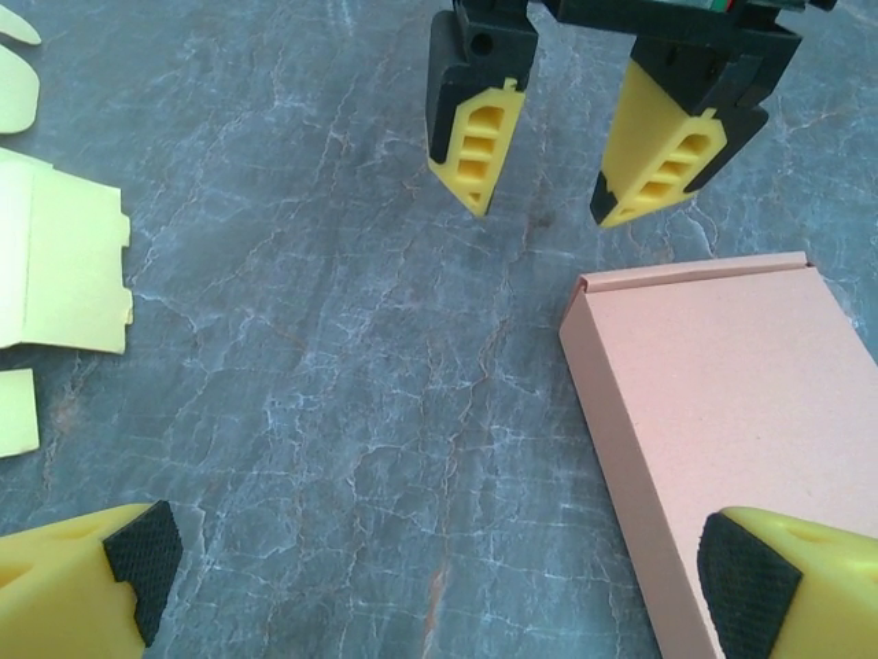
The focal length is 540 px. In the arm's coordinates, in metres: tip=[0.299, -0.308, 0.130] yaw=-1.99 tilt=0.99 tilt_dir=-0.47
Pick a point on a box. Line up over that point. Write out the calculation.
Box: at (742, 397)
Where the gripper would land: (421, 595)
Error right in the image ≈ 0.114 m
Error up in the image ≈ 0.059 m
Image right, in the arm's axes = (cos(yaw), sin(yaw)) = (cos(-1.99), sin(-1.99)) = (-0.407, -0.913)
Image up, in the arm's axes = (-sin(yaw), cos(yaw)) = (0.913, -0.407)
Move = error right × image right + error up × image up = 0.114 × (-0.407, -0.913) + 0.059 × (0.913, -0.407) = (0.007, -0.128) m
Goal = tip + move = (0.299, -0.308) + (0.007, -0.128) = (0.306, -0.436) m
Distance to move = √(0.007² + (-0.128)²) = 0.128 m
Lined up to begin with (within 0.02 m)? 0.128 ≥ 0.02, so no
